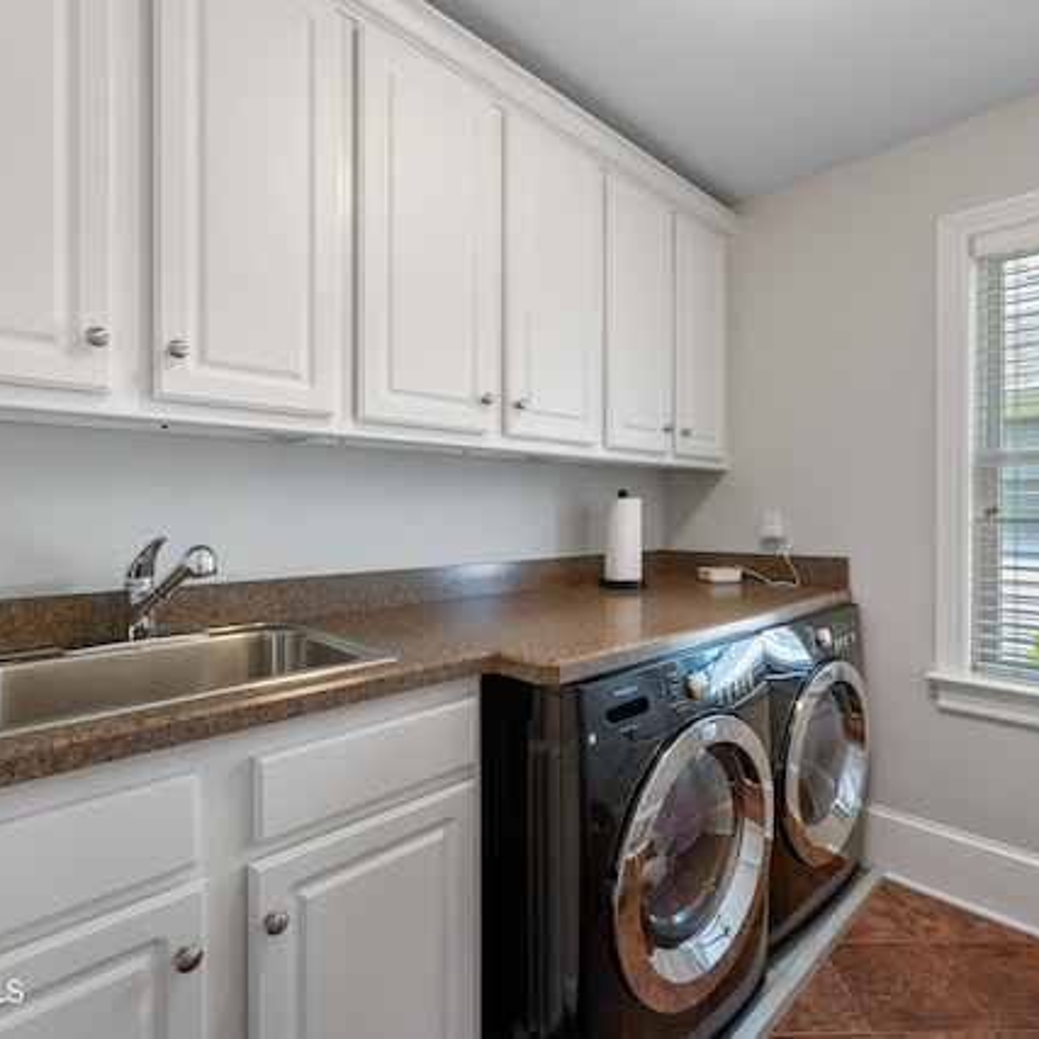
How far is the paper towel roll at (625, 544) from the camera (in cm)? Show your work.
Opposite edges: (623, 489), (623, 588)
Real size ≈ 34.3 cm
Apparent size = 588 − 489 = 99 px
Focal length ≈ 640 px
Distance = focal length × real size / apparent size = 640 × 34.3 / 99 = 221.7 cm
